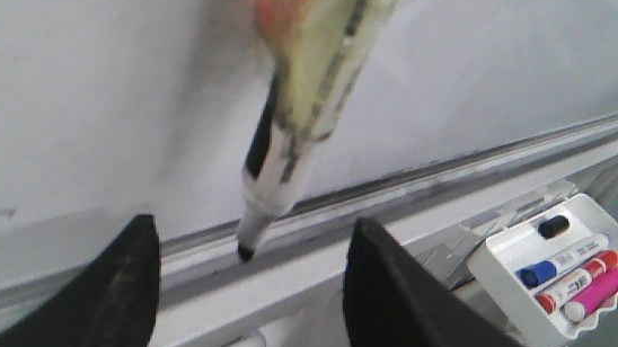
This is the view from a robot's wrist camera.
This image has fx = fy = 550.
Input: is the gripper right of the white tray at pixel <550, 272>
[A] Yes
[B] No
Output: B
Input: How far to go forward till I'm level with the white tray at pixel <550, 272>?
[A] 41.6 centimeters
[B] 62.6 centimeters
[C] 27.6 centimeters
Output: C
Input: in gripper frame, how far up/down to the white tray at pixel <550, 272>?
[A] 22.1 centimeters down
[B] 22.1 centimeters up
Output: A
